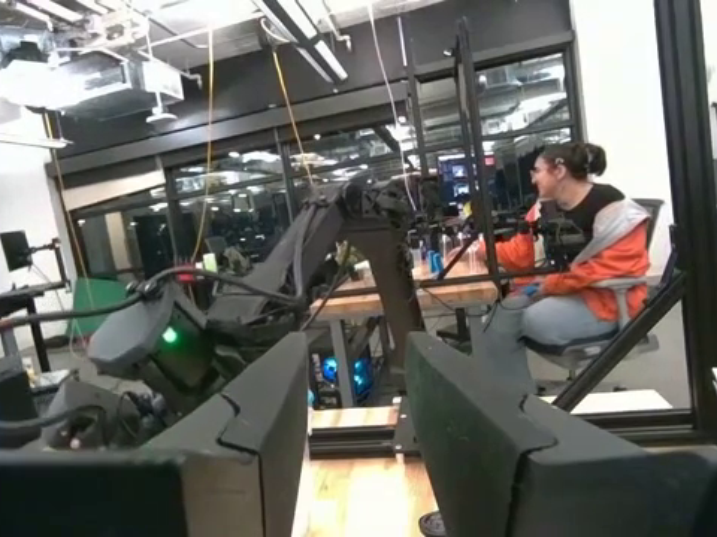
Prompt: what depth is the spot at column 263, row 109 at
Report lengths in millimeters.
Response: 4805mm

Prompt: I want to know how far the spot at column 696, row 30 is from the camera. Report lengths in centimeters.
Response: 60.7cm

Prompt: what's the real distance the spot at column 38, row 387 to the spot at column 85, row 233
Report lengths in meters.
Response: 2.059m

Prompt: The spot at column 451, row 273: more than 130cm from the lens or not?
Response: yes

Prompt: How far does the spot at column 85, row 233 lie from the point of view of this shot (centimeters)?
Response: 505.8cm

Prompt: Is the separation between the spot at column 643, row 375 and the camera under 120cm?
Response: no

